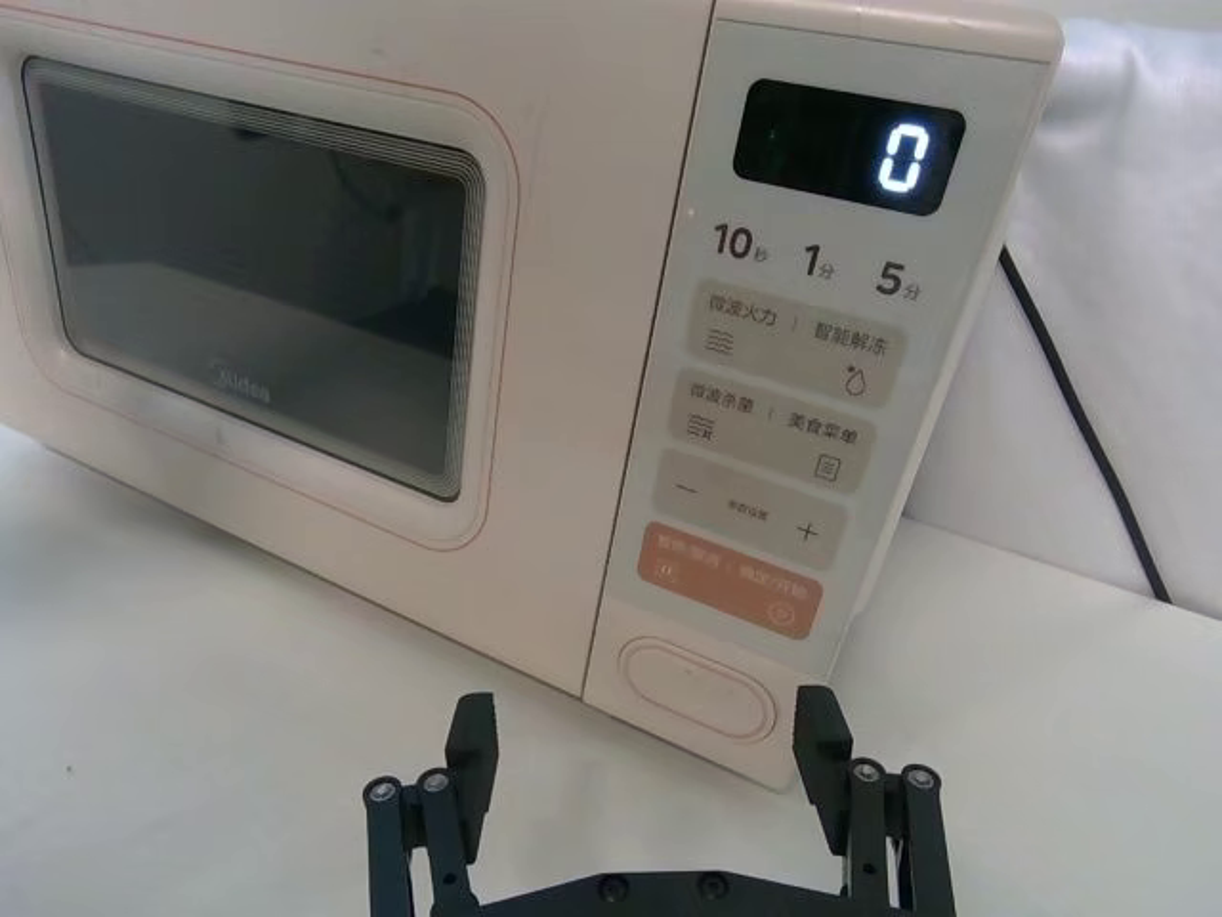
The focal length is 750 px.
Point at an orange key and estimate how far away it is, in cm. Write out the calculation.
Location: (736, 591)
Edges: (641, 547), (816, 614)
Apparent size = √((816 − 641)² + (614 − 547)²) = 187 px
True size ≈ 5.9 cm
Distance = focal length × true size / apparent size = 750 × 5.9 / 187 = 23.7 cm
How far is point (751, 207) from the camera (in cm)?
19.8
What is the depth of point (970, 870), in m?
0.264
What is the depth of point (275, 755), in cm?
25.8
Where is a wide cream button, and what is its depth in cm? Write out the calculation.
Location: (686, 690)
Edges: (621, 655), (774, 725)
Apparent size = √((774 − 621)² + (725 − 655)²) = 168 px
True size ≈ 5.7 cm
Distance = focal length × true size / apparent size = 750 × 5.7 / 168 = 25.4 cm
